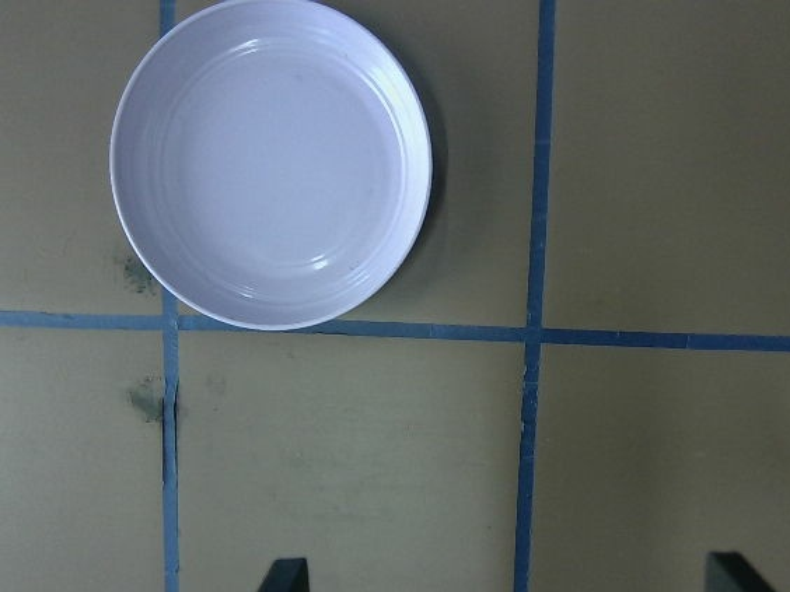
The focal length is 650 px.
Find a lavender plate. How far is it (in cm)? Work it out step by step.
Pixel: (273, 160)
Edge pixels: (109, 165), (432, 165)
Size in the image = 432 - 109 = 323 px
Real size ≈ 19.9 cm
Distance from the camera = focal length × real size / size in the image = 650 × 19.9 / 323 = 40.0 cm
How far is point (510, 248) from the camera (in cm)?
41.2
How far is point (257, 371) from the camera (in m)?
0.431
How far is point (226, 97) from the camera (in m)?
0.411
